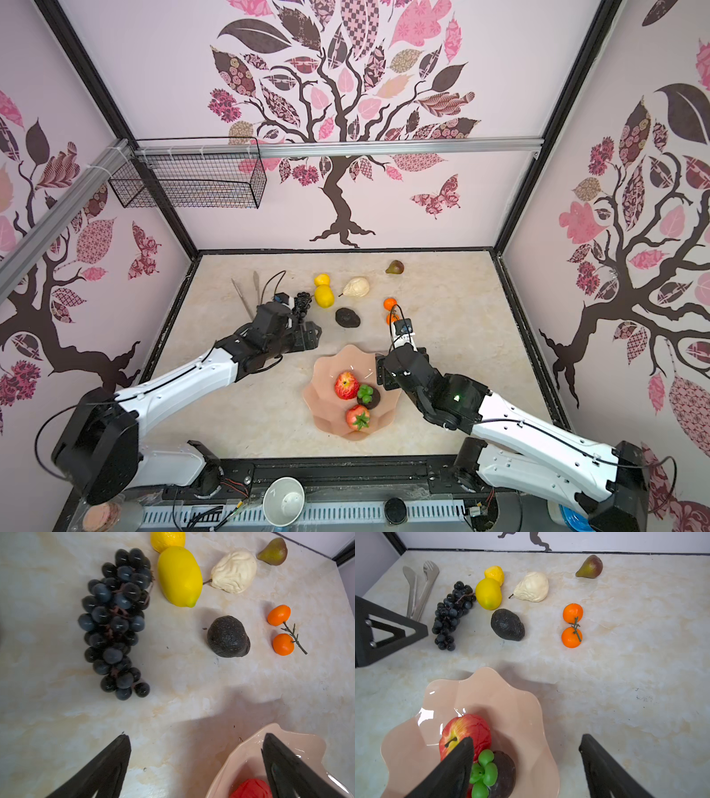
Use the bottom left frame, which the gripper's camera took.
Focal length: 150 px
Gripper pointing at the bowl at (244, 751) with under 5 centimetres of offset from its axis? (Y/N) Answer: N.
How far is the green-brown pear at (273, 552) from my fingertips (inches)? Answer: 16.3
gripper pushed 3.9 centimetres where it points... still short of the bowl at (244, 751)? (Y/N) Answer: Y.
